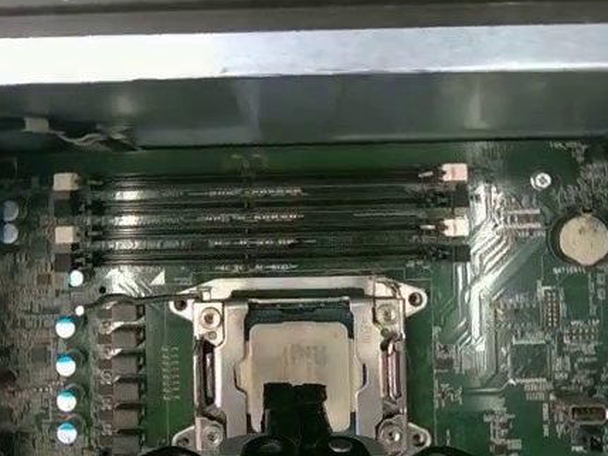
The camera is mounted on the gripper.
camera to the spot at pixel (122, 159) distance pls around 22.2 centimetres
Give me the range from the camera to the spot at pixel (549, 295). around 23.6 centimetres
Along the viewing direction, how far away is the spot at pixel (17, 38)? around 7.6 centimetres
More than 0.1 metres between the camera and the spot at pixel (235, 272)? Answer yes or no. yes
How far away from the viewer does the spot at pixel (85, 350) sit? around 22.4 centimetres
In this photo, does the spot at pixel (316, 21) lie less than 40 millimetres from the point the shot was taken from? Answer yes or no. no
